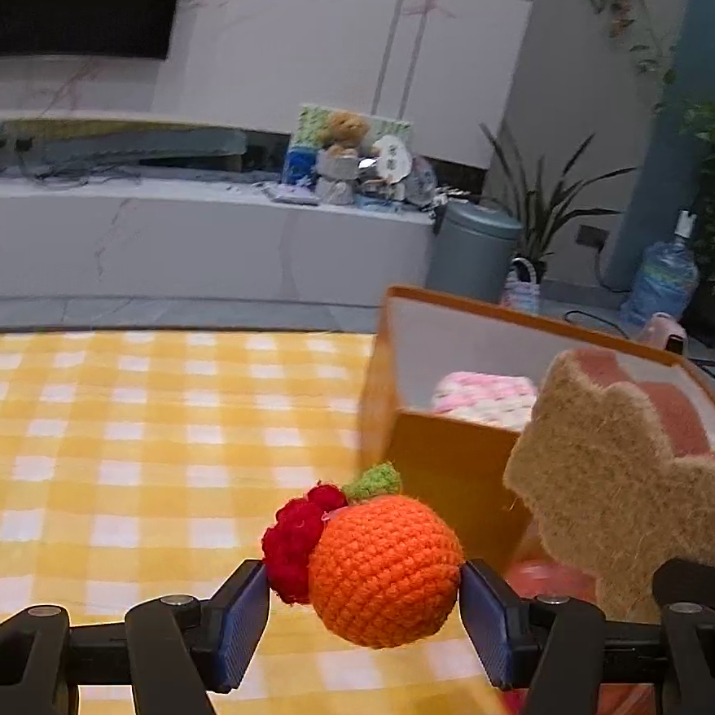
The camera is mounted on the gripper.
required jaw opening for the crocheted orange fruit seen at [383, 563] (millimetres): 36
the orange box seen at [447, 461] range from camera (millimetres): 343
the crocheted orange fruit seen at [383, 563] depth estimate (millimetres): 135
